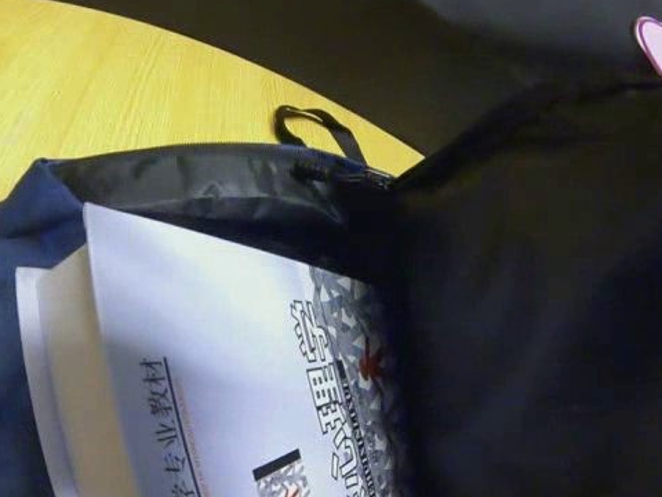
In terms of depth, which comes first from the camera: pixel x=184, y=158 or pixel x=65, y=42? Comparing how far pixel x=184, y=158 and pixel x=65, y=42 are from the camera, the nearer is pixel x=184, y=158.
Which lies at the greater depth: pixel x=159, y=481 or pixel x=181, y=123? Of pixel x=159, y=481 and pixel x=181, y=123, the one with the larger depth is pixel x=181, y=123.
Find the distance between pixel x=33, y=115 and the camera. The estimated depth of pixel x=33, y=115 from the camera is 222 mm.
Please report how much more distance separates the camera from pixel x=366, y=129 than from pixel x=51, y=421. How much farther pixel x=366, y=129 is than pixel x=51, y=421 from the camera: 396 mm.
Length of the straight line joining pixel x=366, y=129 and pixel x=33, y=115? The straight-line distance between pixel x=366, y=129 and pixel x=33, y=115 is 339 mm.
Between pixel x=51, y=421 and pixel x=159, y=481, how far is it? The distance separating pixel x=159, y=481 and pixel x=51, y=421 is roughly 33 mm.
